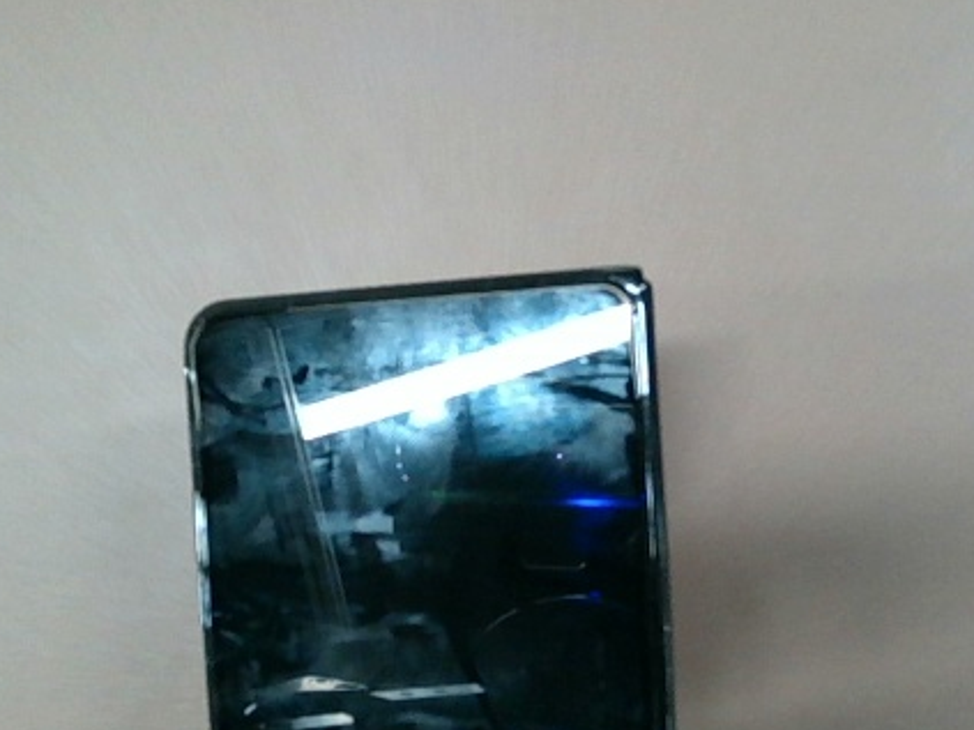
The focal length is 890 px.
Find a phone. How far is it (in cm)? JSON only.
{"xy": [431, 496], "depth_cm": 14.5}
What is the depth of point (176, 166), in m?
0.18
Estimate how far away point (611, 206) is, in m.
0.18
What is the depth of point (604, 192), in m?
0.18
